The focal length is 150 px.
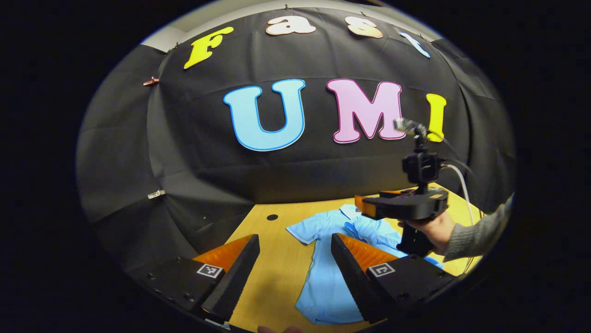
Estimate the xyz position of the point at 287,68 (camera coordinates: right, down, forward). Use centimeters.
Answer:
(-2.8, -46.5, 47.0)

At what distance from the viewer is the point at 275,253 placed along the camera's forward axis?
16.45 inches

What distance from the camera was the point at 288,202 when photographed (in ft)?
2.495

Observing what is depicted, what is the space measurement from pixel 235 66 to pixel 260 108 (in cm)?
28.2

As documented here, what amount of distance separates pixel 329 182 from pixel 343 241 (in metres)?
0.554

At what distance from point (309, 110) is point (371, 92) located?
0.293 m

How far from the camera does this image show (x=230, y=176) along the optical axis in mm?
661

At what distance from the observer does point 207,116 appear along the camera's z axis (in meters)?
0.539

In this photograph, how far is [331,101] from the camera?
51.7 centimetres

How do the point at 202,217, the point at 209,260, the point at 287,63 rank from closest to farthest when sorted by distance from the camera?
the point at 209,260 < the point at 287,63 < the point at 202,217

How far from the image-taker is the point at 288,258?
1.285 feet

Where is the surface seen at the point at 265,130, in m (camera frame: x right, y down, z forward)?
(-0.118, -0.176, 0.563)

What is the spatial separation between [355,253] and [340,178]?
57.4 centimetres

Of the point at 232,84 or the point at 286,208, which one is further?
the point at 286,208

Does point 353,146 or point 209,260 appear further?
point 353,146

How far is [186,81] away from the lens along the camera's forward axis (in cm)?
46.1

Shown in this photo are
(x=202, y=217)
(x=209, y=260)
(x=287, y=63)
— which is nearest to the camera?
(x=209, y=260)

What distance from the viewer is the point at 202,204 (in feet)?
2.144

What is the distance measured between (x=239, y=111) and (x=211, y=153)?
25.5 cm

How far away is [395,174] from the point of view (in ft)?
2.001

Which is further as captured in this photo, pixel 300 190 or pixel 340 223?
pixel 300 190

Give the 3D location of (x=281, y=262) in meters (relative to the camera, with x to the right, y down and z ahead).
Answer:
(-0.040, 0.328, 0.375)

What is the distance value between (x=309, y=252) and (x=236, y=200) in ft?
1.684
